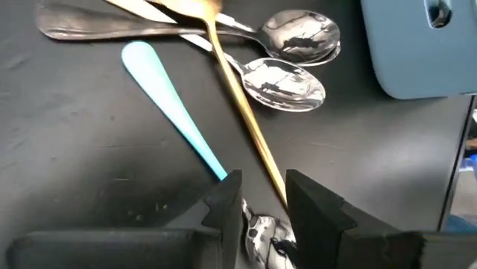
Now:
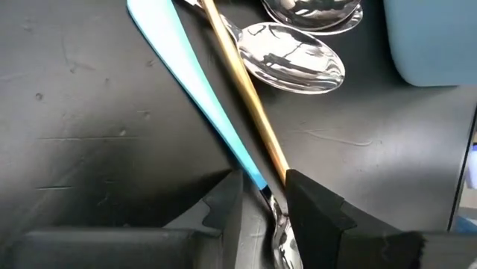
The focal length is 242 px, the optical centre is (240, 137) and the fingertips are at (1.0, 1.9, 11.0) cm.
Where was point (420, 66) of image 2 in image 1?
[400, 84]
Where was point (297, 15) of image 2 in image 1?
[284, 52]
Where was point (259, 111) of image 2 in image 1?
[254, 125]
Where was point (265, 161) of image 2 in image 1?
[260, 166]
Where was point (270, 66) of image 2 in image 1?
[265, 91]
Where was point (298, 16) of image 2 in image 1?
[285, 52]
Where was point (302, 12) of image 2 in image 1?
[286, 49]
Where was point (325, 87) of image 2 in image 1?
[309, 106]
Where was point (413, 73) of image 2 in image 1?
[395, 89]
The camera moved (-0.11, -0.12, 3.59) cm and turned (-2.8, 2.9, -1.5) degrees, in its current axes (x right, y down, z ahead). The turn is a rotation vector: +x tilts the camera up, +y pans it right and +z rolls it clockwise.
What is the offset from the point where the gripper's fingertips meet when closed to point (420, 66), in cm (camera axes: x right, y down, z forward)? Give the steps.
In image 1: (400, 84)
Lens distortion: small
With the camera's turn undone = (400, 84) rotated by (2.8, -2.9, 1.5) degrees = (386, 77)
Disparity in x = 386 - 420 = -34 px
Pixels from centre = 386 - 240 = 146 px
Depth = (focal length * move right - pixels from centre * move ahead) / disparity = (242 * (-0.11) - 146 * 3.59) / (-34) = (-26.62 - 524.14) / (-34) = -550.76 / (-34) = 16.2 cm
Right of the camera ~ 12.2 cm
Down from the camera ~ -4.8 cm
Offset = (right, down, depth) - fingertips = (12.2, -4.8, 16.2) - (1.0, 1.9, 11.0) = (11.2, -6.7, 5.2) cm
Would the fingertips close on that exact spot? no
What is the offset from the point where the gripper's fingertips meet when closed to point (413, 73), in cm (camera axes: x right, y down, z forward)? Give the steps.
In image 1: (395, 89)
Lens distortion: small
With the camera's turn undone = (395, 89) rotated by (2.8, -2.9, 1.5) degrees = (381, 82)
Disparity in x = 381 - 413 = -32 px
Pixels from centre = 381 - 240 = 141 px
Depth = (focal length * move right - pixels from centre * move ahead) / disparity = (242 * (-0.11) - 141 * 3.59) / (-32) = (-26.62 - 506.19) / (-32) = -532.81 / (-32) = 16.7 cm
Right of the camera ~ 12.1 cm
Down from the camera ~ -4.4 cm
Offset = (right, down, depth) - fingertips = (12.1, -4.4, 16.7) - (1.0, 1.9, 11.0) = (11.1, -6.3, 5.7) cm
Would the fingertips close on that exact spot? no
